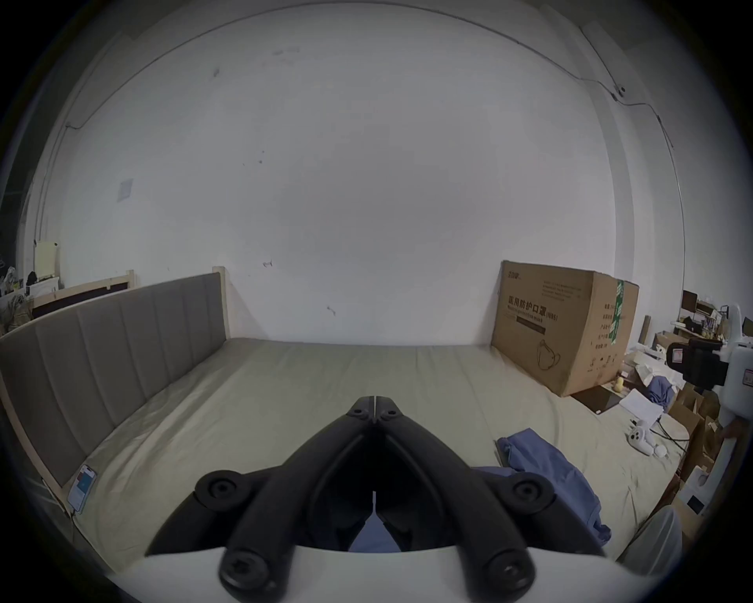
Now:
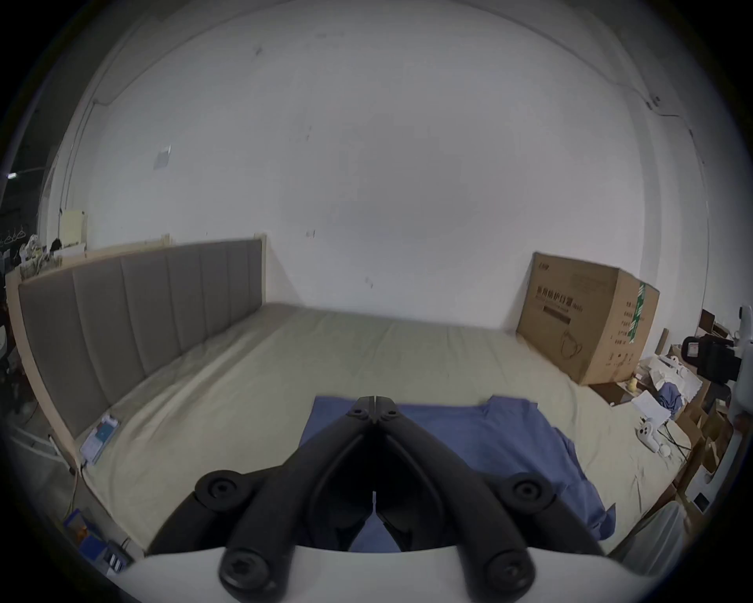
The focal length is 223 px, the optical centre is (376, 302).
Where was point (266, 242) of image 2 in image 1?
[225, 276]
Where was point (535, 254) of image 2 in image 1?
[504, 263]
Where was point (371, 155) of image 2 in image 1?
[325, 177]
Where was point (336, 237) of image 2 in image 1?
[294, 266]
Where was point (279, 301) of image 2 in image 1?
[243, 336]
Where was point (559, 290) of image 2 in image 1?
[530, 299]
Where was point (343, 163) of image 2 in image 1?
[297, 187]
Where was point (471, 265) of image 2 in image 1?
[436, 282]
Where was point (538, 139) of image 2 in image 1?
[499, 144]
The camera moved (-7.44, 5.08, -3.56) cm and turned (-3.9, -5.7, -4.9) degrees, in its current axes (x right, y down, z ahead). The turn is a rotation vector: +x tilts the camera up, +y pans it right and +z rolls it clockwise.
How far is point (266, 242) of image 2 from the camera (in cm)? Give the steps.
In image 1: (225, 276)
Lens distortion: too large to triangulate
Estimated depth ~ 109.2 cm
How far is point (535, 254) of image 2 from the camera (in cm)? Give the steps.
In image 1: (504, 263)
Lens distortion: too large to triangulate
Estimated depth ~ 105.9 cm
